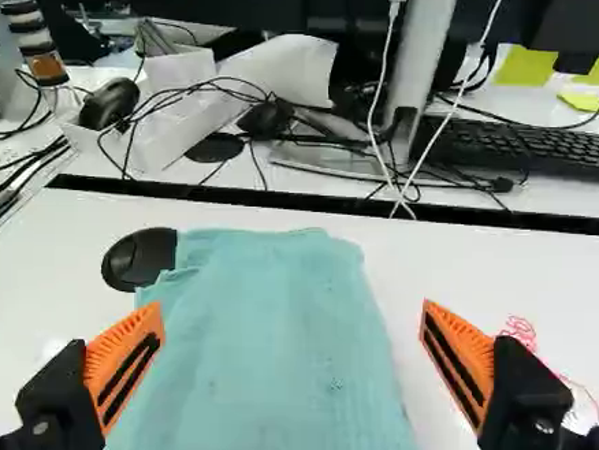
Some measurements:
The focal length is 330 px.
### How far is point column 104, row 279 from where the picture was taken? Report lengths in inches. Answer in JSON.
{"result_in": 12.0}

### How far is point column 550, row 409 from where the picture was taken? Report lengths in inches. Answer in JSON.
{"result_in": 4.1}

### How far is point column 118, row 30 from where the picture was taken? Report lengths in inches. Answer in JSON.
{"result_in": 141.7}

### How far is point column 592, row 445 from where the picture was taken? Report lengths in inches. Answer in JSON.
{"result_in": 4.0}

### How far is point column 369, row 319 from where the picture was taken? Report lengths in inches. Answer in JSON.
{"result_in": 10.6}

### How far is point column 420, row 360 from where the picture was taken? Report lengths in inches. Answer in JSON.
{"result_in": 10.2}

